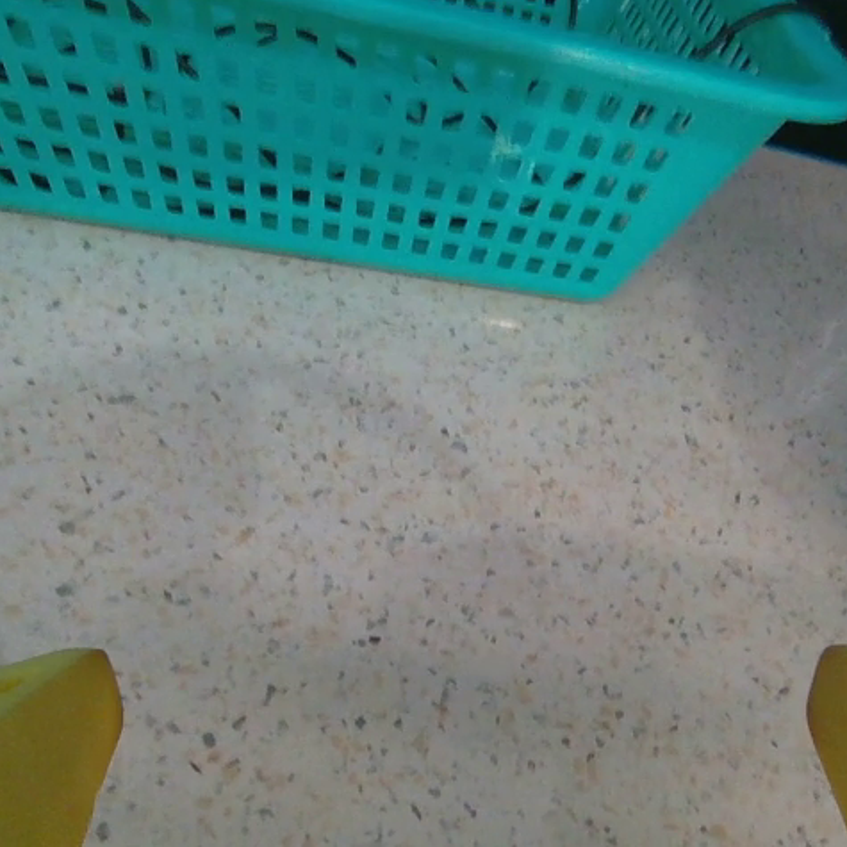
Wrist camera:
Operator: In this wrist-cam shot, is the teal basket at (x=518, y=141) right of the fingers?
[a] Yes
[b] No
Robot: a
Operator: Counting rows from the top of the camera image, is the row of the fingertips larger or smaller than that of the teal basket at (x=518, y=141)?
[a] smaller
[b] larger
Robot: b
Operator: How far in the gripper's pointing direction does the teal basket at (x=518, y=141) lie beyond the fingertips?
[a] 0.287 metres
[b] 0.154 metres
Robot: b
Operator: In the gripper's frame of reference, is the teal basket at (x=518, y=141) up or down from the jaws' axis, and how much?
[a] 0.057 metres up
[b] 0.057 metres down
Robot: a
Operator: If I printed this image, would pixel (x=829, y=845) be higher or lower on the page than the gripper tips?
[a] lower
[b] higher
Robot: a
